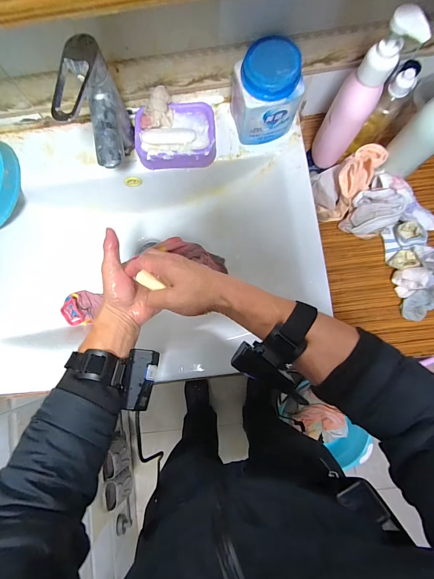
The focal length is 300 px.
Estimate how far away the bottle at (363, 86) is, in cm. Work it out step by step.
Edges: (422, 11), (313, 163)
Actual size: about 26.4 cm
Apparent size = sqrt((422 - 313)^2 + (163 - 11)^2) = 187 px
Depth = focal length * actual size / apparent size = 300 * 26.4 / 187 = 42.4 cm
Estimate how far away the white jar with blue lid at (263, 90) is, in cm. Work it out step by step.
Edges: (267, 36), (267, 143)
Actual size: about 15.6 cm
Apparent size = 143 - 36 = 107 px
Depth = focal length * actual size / apparent size = 300 * 15.6 / 107 = 43.7 cm
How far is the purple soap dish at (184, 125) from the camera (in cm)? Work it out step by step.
Edges: (134, 136), (215, 136)
Actual size: about 13.0 cm
Apparent size = 215 - 134 = 81 px
Depth = focal length * actual size / apparent size = 300 * 13.0 / 81 = 48.1 cm
